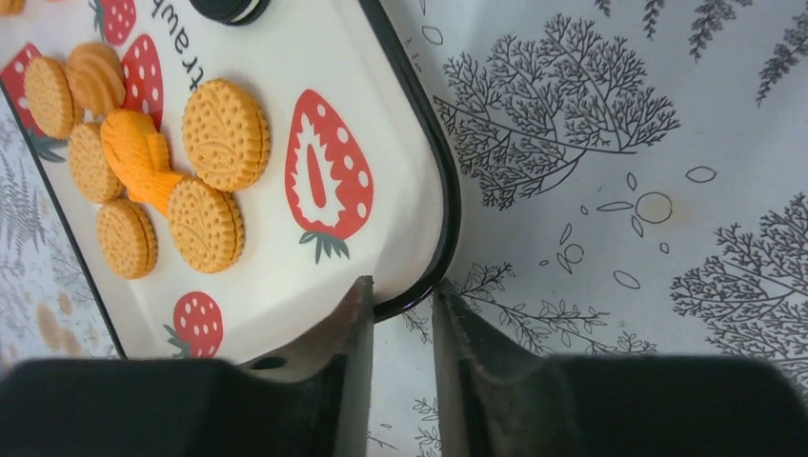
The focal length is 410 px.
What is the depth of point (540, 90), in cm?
12.3
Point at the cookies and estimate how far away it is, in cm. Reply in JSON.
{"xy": [224, 134], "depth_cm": 17.8}
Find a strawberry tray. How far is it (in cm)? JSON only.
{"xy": [361, 76], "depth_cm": 15.1}
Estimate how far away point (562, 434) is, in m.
0.035
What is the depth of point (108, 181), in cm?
23.1
